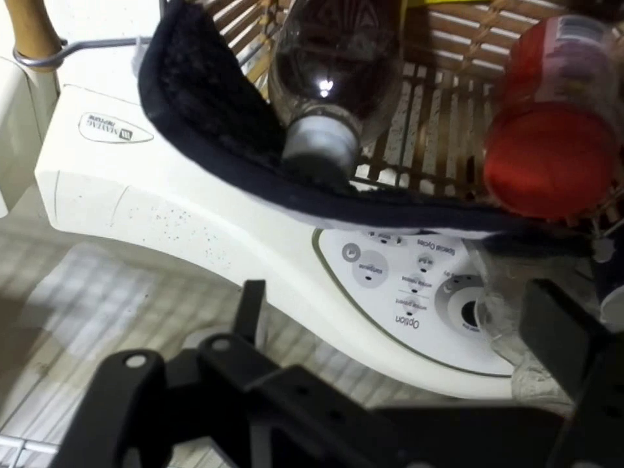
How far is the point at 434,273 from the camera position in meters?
0.473

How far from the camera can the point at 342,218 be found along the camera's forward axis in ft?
0.489

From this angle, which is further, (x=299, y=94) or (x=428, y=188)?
(x=428, y=188)

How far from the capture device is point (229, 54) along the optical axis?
198mm

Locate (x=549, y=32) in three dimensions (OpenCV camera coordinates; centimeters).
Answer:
(14.7, -12.5, 29.8)

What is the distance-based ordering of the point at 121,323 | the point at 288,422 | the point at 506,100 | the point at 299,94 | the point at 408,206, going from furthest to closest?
the point at 121,323 > the point at 506,100 > the point at 299,94 > the point at 408,206 > the point at 288,422

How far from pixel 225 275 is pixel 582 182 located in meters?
0.342

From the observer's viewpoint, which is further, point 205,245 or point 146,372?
point 205,245

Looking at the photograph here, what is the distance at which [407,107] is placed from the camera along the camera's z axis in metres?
0.352

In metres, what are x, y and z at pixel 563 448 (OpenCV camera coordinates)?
(0.039, 0.033, 0.074)

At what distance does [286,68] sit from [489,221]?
107 millimetres

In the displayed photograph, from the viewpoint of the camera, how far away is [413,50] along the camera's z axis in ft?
1.156

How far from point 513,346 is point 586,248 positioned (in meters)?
0.099

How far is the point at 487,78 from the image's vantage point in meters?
0.359

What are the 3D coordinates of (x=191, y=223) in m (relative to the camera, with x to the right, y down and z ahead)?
(-0.114, -0.010, 0.447)

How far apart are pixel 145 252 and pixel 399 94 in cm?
59.8

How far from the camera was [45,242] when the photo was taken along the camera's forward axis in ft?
2.329

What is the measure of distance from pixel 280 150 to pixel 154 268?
0.584 metres

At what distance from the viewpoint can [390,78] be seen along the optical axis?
8.57 inches

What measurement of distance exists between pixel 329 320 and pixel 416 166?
0.189 meters

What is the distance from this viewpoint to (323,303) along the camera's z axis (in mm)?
456

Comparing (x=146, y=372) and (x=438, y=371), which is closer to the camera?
(x=146, y=372)

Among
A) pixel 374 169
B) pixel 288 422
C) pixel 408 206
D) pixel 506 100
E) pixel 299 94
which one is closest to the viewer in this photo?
pixel 288 422
